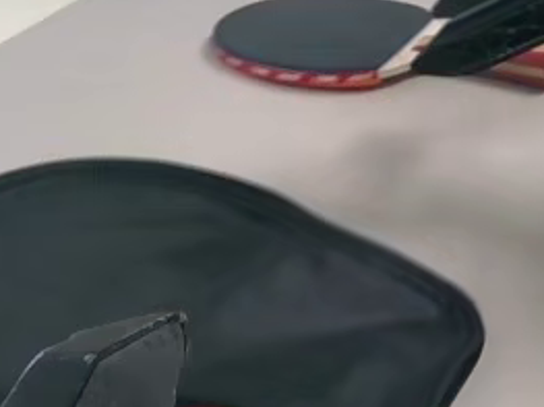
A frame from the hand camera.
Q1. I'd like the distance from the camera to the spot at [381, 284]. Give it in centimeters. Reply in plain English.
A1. About 34.8 cm.

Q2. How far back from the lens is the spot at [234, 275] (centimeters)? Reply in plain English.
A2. About 36.1 cm.

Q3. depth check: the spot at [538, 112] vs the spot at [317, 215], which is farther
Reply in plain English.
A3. The more distant is the spot at [538, 112].

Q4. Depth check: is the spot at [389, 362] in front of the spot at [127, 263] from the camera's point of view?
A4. yes

